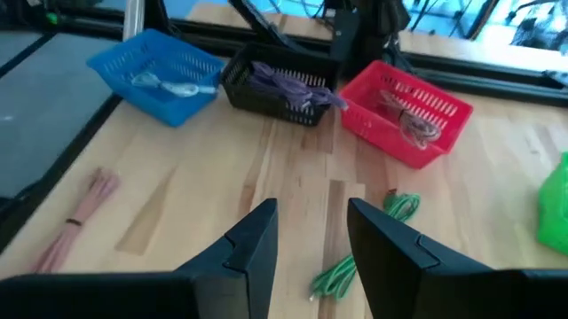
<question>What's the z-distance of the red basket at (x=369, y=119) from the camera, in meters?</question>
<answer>Approx. 0.371 meters.</answer>
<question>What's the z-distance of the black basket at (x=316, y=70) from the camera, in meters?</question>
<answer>Approx. 0.450 meters.</answer>
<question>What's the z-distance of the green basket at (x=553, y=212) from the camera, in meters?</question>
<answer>Approx. 0.313 meters.</answer>
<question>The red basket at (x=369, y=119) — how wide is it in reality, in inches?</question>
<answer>Approx. 6.0 inches.</answer>
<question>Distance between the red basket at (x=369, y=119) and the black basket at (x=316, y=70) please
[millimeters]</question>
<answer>Approx. 133 millimeters.</answer>
